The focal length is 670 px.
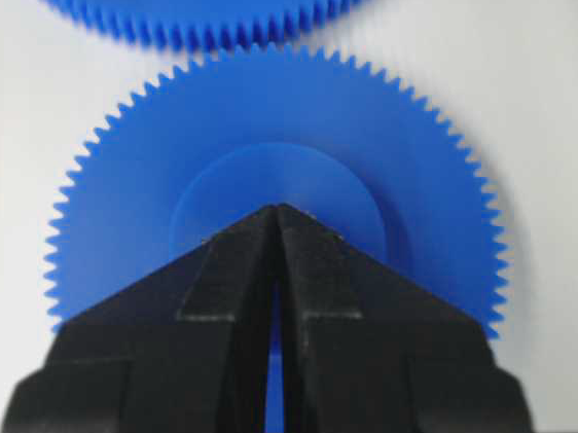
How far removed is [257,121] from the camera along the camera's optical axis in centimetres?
17.1

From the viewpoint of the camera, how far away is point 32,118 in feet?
0.637

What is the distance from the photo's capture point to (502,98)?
0.626 ft

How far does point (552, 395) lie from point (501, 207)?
52mm

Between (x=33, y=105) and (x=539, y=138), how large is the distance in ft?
0.478

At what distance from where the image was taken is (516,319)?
0.598 feet

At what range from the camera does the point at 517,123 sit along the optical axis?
0.622 feet

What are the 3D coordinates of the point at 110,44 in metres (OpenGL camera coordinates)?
(-0.052, 0.051, -0.196)

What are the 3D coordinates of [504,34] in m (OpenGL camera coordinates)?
(0.062, 0.052, -0.193)

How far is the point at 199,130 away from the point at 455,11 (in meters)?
0.084

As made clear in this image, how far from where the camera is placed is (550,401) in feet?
0.584

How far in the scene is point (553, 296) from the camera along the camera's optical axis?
183 millimetres

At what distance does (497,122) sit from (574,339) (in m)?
0.063

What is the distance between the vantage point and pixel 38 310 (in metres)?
0.187

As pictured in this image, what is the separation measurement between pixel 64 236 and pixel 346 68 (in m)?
0.084

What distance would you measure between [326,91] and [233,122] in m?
0.025

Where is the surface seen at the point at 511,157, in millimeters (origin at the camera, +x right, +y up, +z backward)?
(62, 16, -188)

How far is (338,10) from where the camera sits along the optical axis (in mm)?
191
